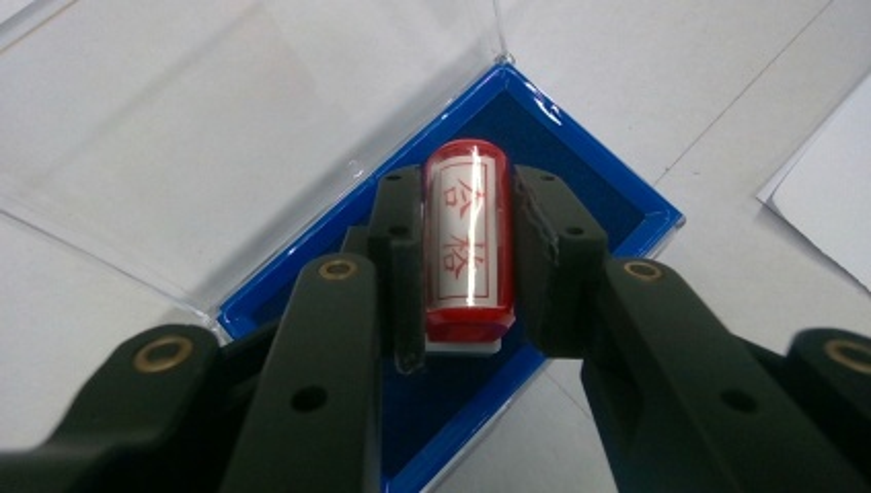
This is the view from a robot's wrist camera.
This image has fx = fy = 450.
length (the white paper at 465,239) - 3.8 cm
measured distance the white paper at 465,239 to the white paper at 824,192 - 14.5 cm
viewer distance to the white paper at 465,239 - 11.0 cm
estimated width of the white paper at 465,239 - 1.6 cm
